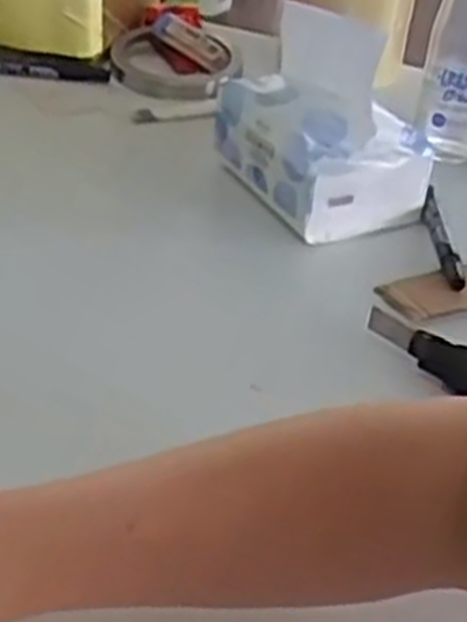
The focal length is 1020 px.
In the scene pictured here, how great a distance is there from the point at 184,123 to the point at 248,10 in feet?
1.272

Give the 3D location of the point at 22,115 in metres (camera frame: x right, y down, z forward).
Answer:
(-0.166, -0.153, 0.828)

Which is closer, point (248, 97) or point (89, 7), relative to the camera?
point (248, 97)

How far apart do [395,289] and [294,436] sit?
28.5cm

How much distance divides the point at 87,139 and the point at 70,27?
126 millimetres

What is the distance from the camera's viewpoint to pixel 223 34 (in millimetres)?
954

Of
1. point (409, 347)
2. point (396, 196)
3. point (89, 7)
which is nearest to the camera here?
point (409, 347)

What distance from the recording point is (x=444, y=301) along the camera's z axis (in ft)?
2.102

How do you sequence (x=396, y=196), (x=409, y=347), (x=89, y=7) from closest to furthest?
1. (x=409, y=347)
2. (x=396, y=196)
3. (x=89, y=7)

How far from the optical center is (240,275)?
658mm

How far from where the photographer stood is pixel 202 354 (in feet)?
2.103

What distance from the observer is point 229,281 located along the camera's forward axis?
0.653m

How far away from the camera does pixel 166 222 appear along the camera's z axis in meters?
0.716

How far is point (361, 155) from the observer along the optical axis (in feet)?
2.242

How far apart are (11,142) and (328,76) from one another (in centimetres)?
24.3

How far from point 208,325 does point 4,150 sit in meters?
0.239

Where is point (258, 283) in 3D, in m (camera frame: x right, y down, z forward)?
(0.016, -0.017, 0.655)

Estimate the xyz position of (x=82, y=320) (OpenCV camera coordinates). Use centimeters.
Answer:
(-9.6, 0.7, 65.2)

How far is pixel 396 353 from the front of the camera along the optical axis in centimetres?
59.6

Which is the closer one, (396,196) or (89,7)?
(396,196)

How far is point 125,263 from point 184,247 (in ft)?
0.140

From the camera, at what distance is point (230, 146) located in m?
0.755

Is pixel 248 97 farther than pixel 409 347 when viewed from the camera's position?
Yes
